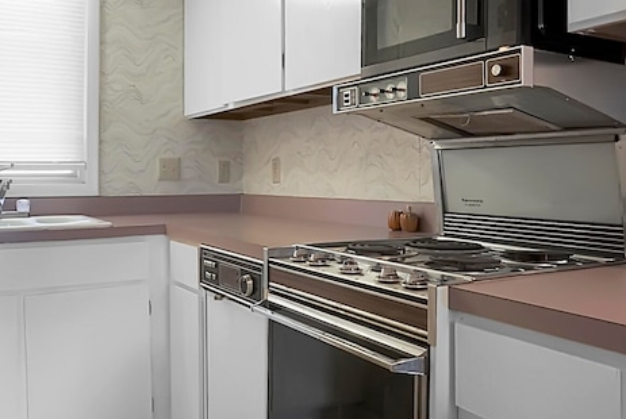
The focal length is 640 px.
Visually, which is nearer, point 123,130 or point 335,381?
point 335,381

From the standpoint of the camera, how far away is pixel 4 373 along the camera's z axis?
2147mm

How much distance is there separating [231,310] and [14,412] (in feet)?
3.04

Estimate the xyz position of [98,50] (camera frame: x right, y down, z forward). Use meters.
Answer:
(-1.00, -0.74, 2.93)

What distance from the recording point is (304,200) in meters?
2.73

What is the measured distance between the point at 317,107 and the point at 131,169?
1.00 metres

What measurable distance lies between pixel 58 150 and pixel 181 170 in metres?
0.60

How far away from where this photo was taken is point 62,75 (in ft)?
9.46

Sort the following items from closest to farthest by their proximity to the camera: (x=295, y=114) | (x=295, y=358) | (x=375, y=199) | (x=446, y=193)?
(x=295, y=358), (x=446, y=193), (x=375, y=199), (x=295, y=114)

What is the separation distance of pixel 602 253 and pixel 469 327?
0.58m

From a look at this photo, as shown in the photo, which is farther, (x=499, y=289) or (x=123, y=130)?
(x=123, y=130)

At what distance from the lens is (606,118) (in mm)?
1442

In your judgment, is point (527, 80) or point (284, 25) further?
point (284, 25)

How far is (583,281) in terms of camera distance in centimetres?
121

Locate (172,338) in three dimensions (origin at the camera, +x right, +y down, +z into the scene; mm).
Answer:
(-547, 503, 2440)

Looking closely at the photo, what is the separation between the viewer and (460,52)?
1453 mm

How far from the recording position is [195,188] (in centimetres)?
323

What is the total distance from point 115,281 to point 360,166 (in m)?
1.02

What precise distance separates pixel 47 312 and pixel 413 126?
1.43 m

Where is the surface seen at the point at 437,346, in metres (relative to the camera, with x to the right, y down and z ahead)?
(0.22, 0.25, 1.16)

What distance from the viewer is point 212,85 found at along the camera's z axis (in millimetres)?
2803

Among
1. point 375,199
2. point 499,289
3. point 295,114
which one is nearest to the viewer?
point 499,289

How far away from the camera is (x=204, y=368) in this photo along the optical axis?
2.16m
